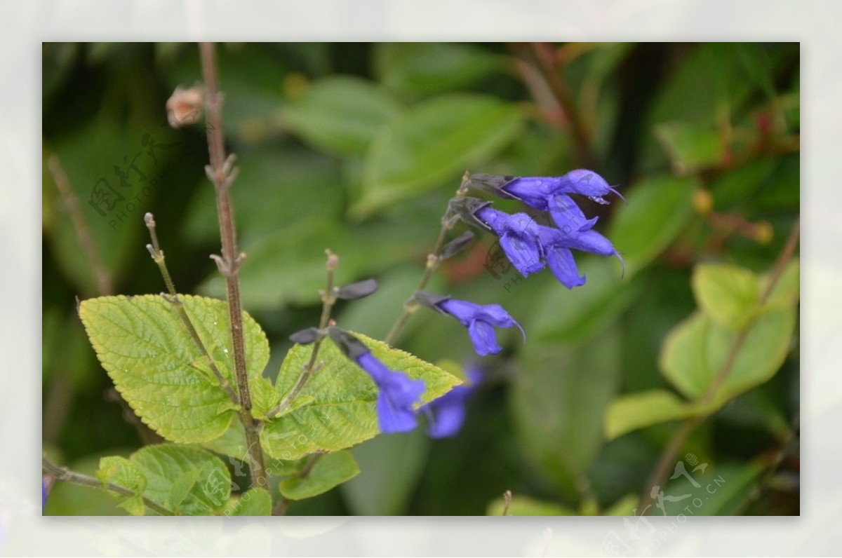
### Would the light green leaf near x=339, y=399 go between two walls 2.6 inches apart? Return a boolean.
true

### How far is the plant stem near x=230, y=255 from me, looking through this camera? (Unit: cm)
42.1 centimeters

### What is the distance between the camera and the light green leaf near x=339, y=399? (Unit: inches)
18.0 inches

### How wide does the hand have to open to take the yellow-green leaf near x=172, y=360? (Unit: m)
0.047 meters

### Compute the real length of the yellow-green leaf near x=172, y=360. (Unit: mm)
72 millimeters

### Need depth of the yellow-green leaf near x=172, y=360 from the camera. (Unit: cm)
46.0 centimeters

